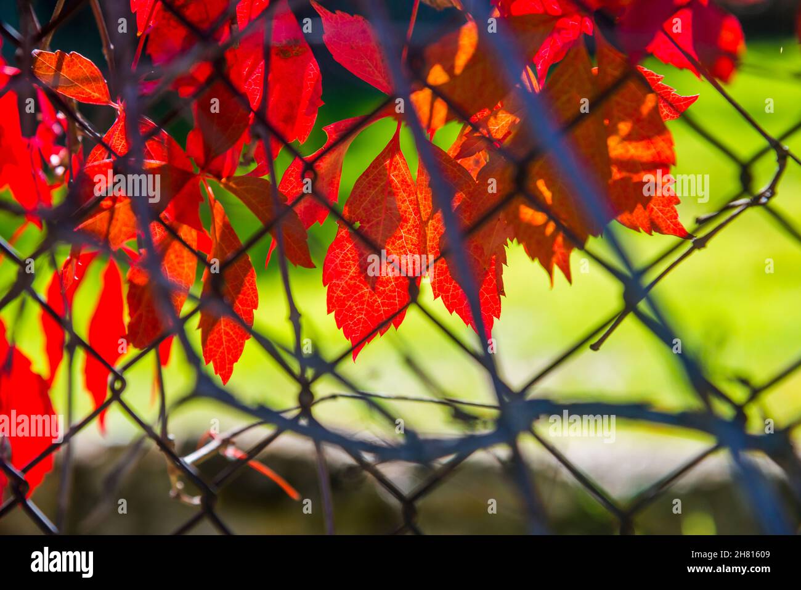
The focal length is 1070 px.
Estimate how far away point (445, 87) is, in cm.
32.0
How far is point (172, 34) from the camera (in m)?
0.37
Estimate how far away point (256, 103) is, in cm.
36.6
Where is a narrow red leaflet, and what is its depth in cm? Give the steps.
Pixel: (369, 269)
Edges: (353, 357), (398, 127)
Size in pixels = sqrt((398 - 353)^2 + (357 - 127)^2) = 234 px
Real size ≈ 7.6 cm
Depth = focal length * real size / size in pixels = 1070 * 7.6 / 234 = 34.8 cm
